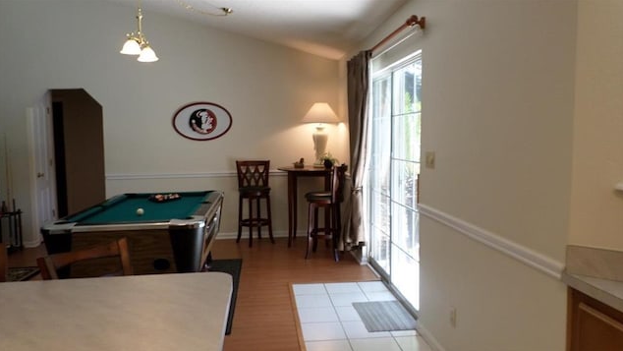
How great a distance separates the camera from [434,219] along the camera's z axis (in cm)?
288

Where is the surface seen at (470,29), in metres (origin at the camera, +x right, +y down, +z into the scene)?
(0.83, -0.76, 2.35)

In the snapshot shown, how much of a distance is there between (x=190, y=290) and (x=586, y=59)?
1.55m

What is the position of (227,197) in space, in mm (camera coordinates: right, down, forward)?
(-1168, 300, 6261)

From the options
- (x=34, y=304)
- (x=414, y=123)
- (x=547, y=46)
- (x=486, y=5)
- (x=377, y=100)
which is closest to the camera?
(x=34, y=304)

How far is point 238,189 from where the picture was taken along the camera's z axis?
6148 millimetres

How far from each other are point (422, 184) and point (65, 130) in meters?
6.60

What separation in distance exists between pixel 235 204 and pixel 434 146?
3.94 meters

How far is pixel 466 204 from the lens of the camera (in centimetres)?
242

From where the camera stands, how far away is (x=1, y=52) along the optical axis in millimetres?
5709

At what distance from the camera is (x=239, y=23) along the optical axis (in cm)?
543

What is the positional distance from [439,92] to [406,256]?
153 cm

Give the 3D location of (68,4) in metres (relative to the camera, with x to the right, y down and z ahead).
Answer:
(-3.10, -2.18, 5.75)

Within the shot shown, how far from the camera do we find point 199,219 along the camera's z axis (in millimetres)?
3084

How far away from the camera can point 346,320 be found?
3438mm

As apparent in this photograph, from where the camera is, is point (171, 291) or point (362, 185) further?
point (362, 185)

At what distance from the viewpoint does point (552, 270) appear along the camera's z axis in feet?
5.51

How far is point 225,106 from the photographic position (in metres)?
6.13

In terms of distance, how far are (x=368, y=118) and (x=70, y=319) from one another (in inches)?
142

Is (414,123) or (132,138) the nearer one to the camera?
(414,123)

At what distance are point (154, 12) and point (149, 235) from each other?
3.95 metres

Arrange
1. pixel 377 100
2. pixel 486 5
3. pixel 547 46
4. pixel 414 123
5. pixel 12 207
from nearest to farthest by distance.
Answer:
1. pixel 547 46
2. pixel 486 5
3. pixel 414 123
4. pixel 377 100
5. pixel 12 207

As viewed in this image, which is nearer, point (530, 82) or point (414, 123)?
point (530, 82)
